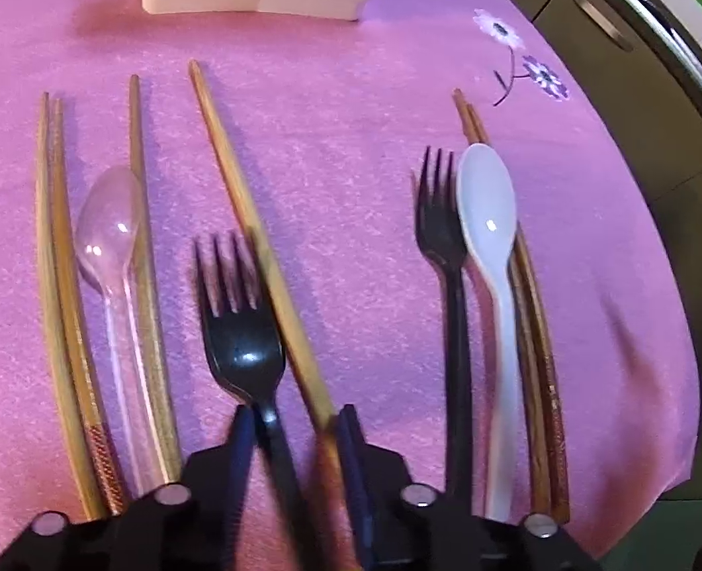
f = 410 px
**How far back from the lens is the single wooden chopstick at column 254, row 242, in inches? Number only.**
5.6

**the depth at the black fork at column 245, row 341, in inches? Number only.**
5.1

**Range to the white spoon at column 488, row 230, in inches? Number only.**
6.8

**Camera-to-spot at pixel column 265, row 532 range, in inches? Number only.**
4.4

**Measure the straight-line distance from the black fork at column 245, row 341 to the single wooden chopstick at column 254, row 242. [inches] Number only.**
1.4

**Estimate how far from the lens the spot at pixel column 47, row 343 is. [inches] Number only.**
4.2

